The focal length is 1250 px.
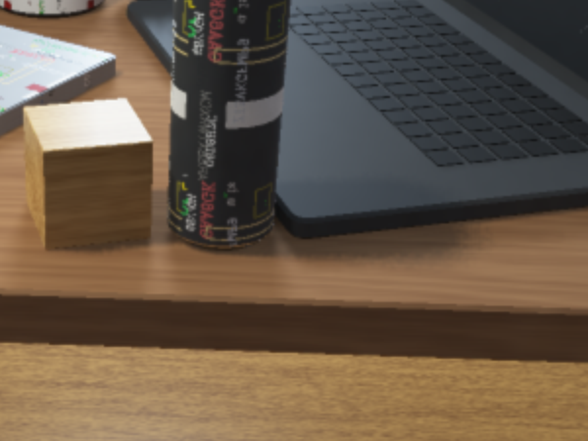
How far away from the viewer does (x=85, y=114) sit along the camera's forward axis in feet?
2.003

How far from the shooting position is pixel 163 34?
84.0cm

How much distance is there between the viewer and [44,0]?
879mm

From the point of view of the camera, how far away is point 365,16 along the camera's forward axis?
0.894 meters

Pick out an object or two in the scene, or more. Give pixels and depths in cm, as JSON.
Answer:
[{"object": "can", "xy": [226, 97], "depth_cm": 56.7}]
